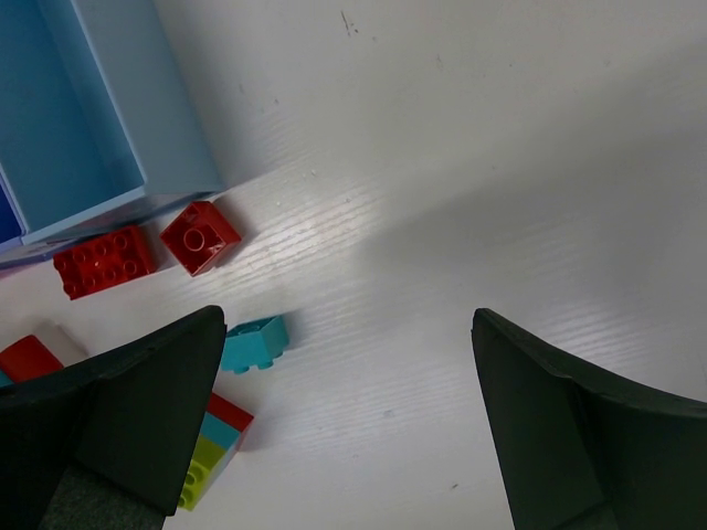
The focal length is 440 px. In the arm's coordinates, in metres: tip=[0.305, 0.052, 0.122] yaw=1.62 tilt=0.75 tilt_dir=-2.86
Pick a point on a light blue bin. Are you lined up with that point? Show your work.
Light blue bin: at (104, 149)
Spot straight below the gripper: (393, 268)
Gap right in the picture ≈ -0.182 m
Gap up in the picture ≈ 0.072 m
Picture right, in the arm's axes = (cos(yaw), sin(yaw)) = (cos(1.62), sin(1.62)) = (-0.049, 0.999)
Picture up, in the arm's axes = (-sin(yaw), cos(yaw)) = (-0.999, -0.049)
Move = gap right × picture right + gap up × picture up = -0.182 × (-0.049, 0.999) + 0.072 × (-0.999, -0.049) = (-0.063, -0.185) m
Goal = tip + move = (0.305, 0.052) + (-0.063, -0.185) = (0.242, -0.133) m
Length of the move = √((-0.063)² + (-0.185)²) = 0.195 m
Lined up (within 0.02 m)? 0.195 ≥ 0.02, so no
